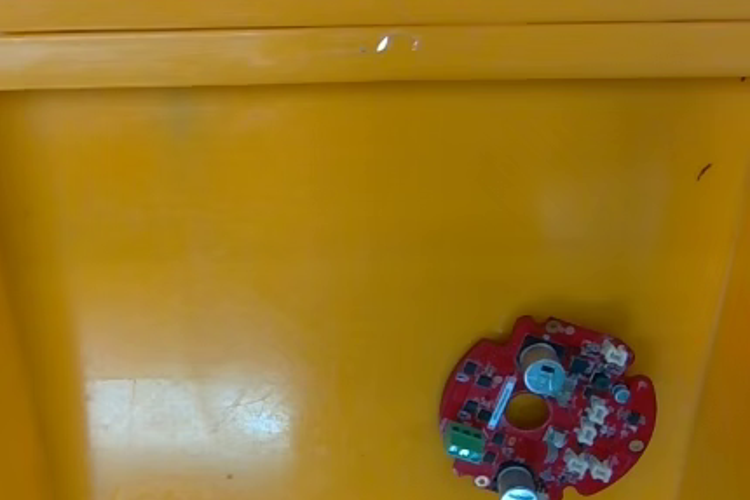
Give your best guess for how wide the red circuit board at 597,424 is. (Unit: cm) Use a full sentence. The real width of the red circuit board at 597,424 is roughly 9.1cm.
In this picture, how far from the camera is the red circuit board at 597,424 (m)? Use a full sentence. Looking through the camera, the red circuit board at 597,424 is about 0.292m away.
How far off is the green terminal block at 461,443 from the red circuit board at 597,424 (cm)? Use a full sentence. The Euclidean distance from the red circuit board at 597,424 to the green terminal block at 461,443 measures 5.8cm.
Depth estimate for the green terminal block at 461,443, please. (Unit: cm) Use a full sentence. The camera is separated from the green terminal block at 461,443 by 30.0cm.
